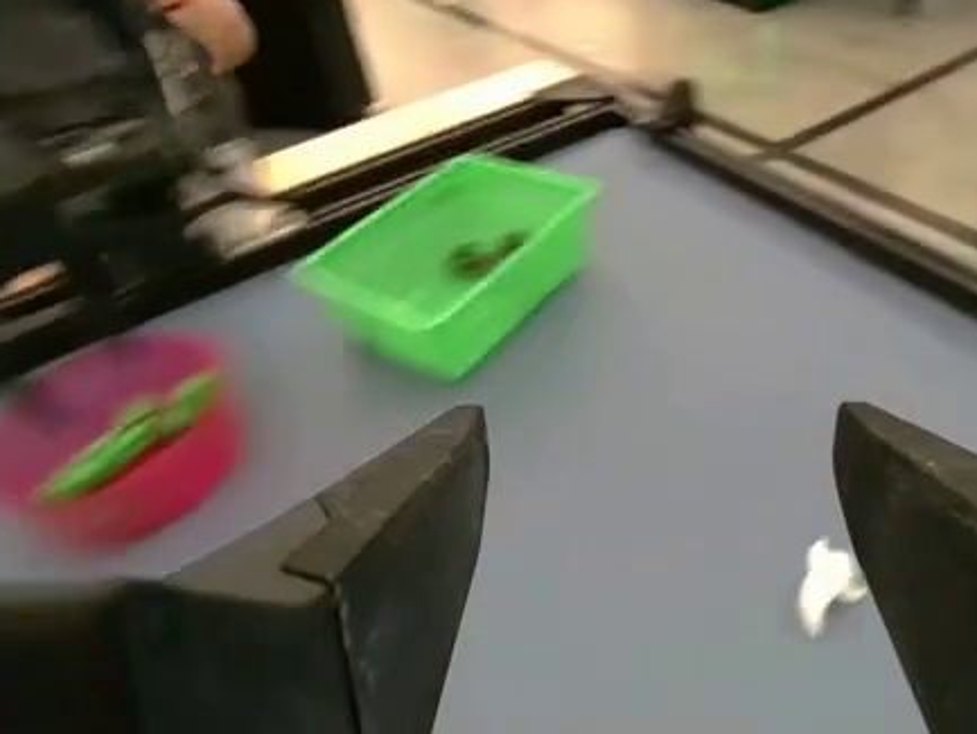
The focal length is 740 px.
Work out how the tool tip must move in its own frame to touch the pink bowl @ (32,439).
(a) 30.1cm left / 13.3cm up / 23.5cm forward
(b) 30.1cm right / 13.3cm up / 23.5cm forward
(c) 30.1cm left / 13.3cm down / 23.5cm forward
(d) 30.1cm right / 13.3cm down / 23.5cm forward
c
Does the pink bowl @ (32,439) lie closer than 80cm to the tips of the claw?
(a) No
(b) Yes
b
